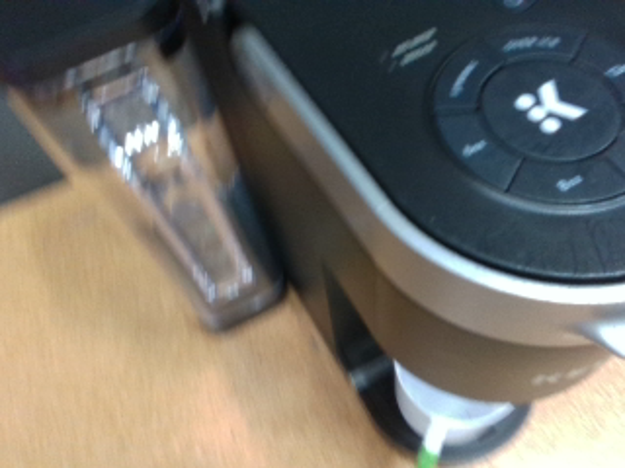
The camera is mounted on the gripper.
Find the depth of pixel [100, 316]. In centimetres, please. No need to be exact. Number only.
48
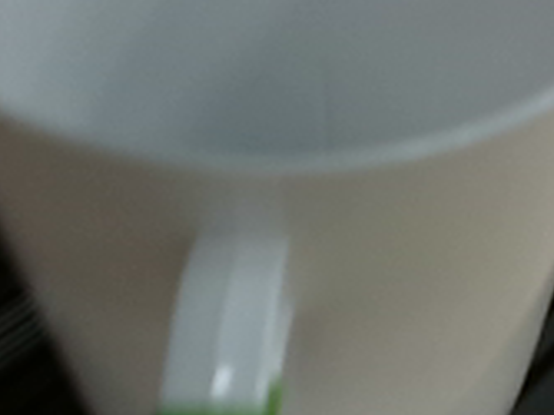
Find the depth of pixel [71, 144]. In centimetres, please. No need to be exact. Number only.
8
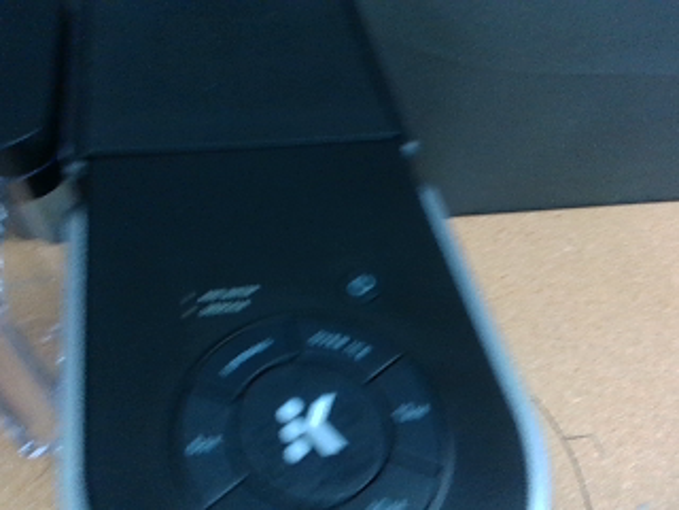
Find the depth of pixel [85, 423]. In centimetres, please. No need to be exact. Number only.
16
